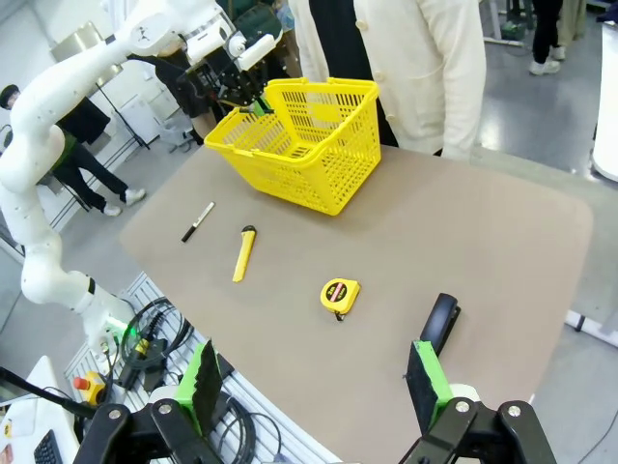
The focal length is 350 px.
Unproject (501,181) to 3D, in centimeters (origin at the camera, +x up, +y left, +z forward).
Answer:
(11.7, -37.6, 58.7)

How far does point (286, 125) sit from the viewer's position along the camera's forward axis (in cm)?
88.0

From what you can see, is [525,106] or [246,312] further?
[525,106]

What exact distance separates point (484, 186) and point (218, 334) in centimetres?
61.9

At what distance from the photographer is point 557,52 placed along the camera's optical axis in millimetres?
1844

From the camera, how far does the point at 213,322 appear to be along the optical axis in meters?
0.75

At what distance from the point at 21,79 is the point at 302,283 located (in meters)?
4.11

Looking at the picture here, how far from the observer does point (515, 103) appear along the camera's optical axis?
188.9 centimetres

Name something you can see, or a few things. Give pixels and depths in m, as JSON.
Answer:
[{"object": "stapler", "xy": [442, 321], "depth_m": 0.450}]

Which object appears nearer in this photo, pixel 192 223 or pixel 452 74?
pixel 452 74

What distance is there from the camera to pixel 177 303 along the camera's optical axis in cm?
85.3

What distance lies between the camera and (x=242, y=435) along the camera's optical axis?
1.784 ft

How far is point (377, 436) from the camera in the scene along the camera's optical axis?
1.491 ft

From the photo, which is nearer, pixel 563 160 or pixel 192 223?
pixel 192 223

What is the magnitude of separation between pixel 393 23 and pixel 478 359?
59.3 centimetres

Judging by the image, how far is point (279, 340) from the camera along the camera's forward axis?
64.5cm

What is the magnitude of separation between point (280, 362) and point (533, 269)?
46.2cm

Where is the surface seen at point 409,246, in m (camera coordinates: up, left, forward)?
(-0.005, -0.196, 0.623)
